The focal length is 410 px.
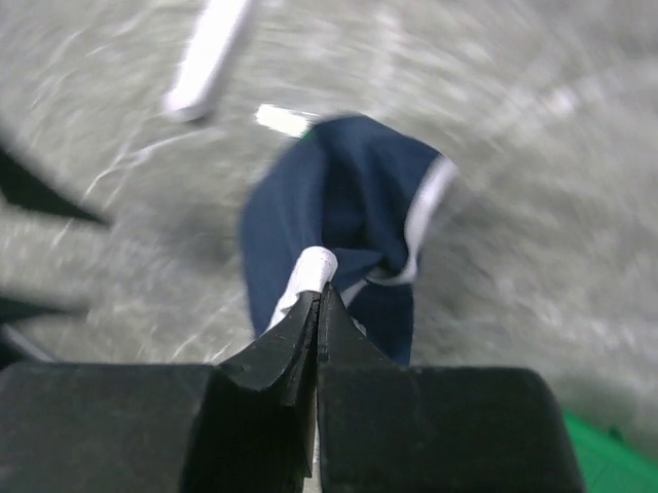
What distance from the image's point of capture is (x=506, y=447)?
0.030m

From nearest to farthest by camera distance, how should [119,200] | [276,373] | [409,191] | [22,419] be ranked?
[22,419] → [276,373] → [409,191] → [119,200]

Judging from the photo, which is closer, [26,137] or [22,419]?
[22,419]

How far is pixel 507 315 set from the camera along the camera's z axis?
311 mm

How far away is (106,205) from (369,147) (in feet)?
1.094

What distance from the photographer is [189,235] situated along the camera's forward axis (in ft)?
1.314

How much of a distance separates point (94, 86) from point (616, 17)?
486 mm

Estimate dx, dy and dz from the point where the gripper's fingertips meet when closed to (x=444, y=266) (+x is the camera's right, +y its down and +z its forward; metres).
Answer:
(0.092, -0.001, 0.176)

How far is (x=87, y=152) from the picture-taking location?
441mm

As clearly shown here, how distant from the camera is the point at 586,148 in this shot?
0.291 meters

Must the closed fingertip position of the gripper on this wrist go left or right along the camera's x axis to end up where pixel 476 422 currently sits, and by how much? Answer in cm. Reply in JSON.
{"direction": "right", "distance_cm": 1.6}

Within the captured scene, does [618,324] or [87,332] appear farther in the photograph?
[87,332]

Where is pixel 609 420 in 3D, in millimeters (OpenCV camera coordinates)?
(199, 129, 291)

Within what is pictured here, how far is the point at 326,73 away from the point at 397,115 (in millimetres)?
75

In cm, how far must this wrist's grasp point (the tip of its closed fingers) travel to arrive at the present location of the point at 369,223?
9.4

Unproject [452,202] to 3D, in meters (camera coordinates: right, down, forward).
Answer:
(0.093, -0.033, 0.321)

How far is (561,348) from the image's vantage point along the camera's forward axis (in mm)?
300

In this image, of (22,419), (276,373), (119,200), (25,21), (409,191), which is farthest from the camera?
(25,21)

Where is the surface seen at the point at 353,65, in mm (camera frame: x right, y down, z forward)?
(14, -153, 344)

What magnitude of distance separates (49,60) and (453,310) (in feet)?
1.682

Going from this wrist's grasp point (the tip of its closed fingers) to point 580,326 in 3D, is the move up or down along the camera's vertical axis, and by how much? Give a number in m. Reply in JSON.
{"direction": "down", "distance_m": 0.042}

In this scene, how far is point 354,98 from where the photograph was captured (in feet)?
1.129

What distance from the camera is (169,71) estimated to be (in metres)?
0.403

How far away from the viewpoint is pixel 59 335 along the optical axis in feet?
1.515

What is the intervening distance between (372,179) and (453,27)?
0.173 metres

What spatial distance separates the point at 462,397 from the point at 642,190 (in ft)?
1.070

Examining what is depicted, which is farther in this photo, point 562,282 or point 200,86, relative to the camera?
point 200,86
